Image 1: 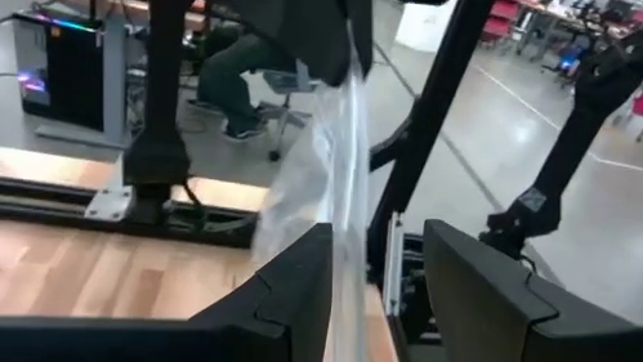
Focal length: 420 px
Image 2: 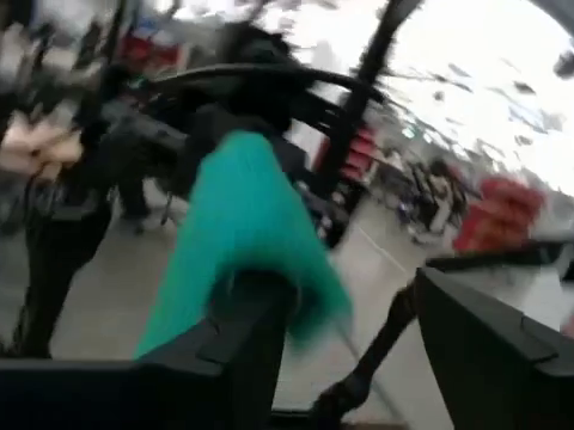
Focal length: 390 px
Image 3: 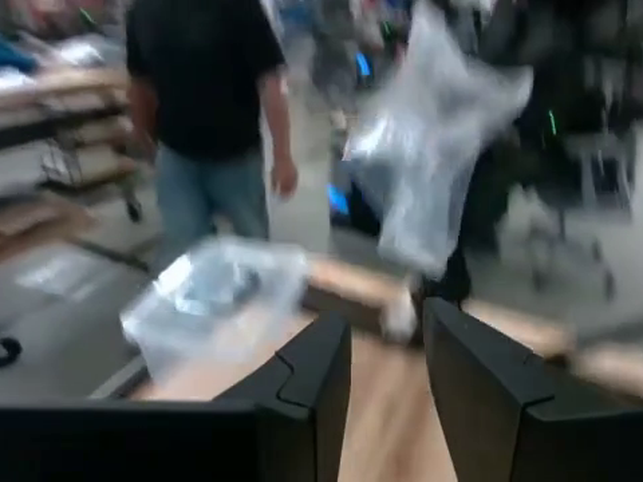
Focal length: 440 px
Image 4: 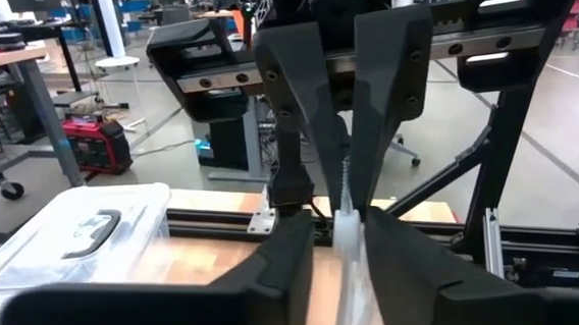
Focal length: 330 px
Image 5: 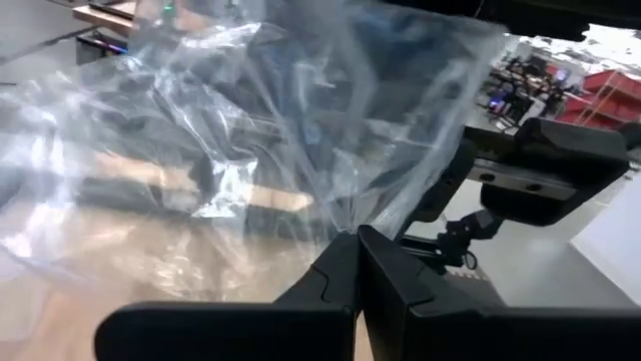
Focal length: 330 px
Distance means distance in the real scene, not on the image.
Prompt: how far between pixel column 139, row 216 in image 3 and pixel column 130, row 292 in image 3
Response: ~0.86m

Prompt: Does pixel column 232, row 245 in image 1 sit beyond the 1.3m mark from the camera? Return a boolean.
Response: false

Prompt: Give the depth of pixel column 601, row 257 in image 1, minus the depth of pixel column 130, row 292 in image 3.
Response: 0.35m

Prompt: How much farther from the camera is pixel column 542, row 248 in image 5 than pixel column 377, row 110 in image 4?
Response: 2.85m

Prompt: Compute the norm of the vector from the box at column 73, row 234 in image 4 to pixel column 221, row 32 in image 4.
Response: ~0.46m

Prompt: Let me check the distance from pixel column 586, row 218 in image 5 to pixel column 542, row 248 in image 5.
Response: ~1.14m

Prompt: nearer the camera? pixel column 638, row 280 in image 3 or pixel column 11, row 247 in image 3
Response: pixel column 11, row 247 in image 3

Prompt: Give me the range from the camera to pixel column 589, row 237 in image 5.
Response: ~2.99m

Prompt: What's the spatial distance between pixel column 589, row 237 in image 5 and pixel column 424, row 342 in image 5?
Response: ~3.87m

